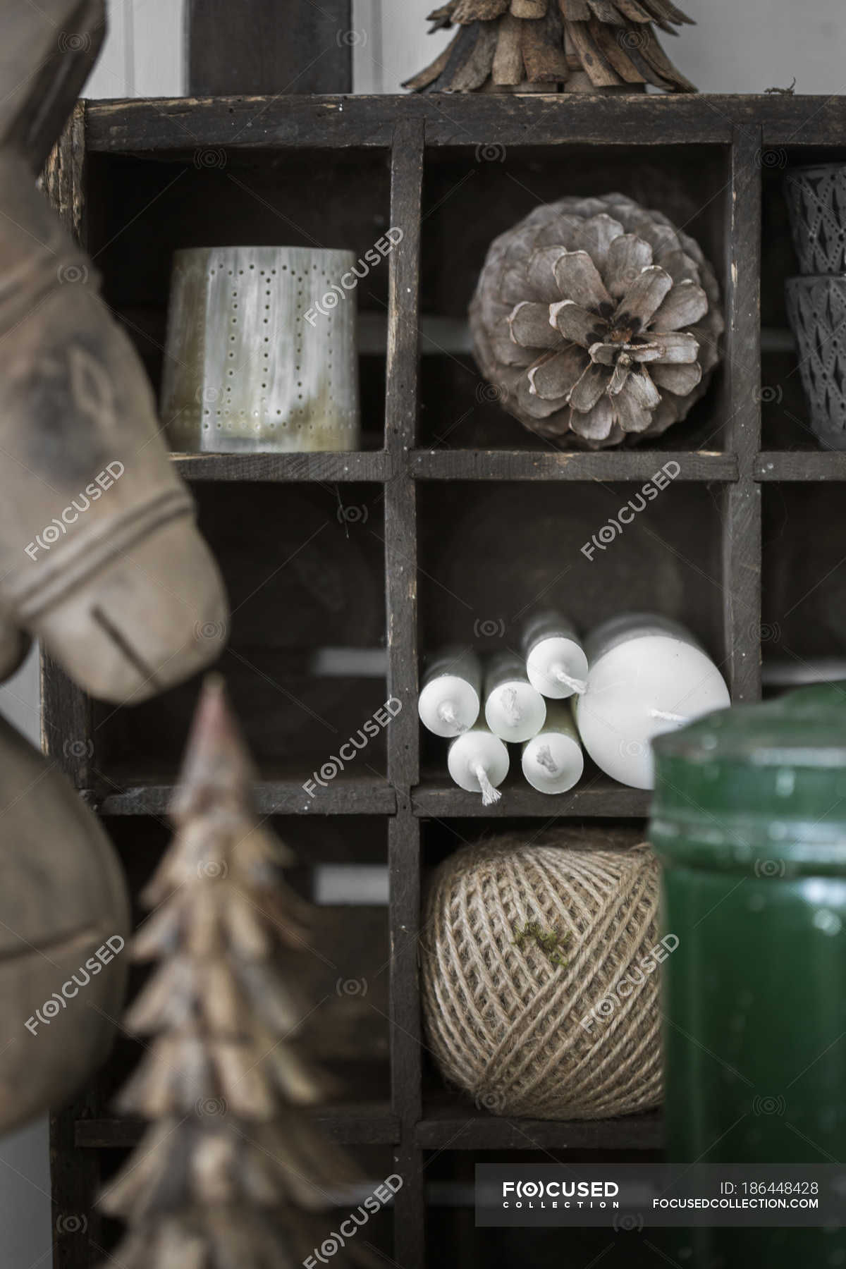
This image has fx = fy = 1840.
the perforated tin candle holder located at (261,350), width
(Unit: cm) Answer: ~7.5 cm
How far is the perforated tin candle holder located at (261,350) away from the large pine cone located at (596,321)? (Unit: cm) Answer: ~12.3 cm
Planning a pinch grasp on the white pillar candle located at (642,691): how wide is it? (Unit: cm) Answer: ~6.0 cm
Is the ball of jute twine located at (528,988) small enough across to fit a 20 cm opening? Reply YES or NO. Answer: YES
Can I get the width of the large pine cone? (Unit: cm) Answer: ~9.4 cm
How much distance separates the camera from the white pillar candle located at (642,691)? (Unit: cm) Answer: ~66.1 cm
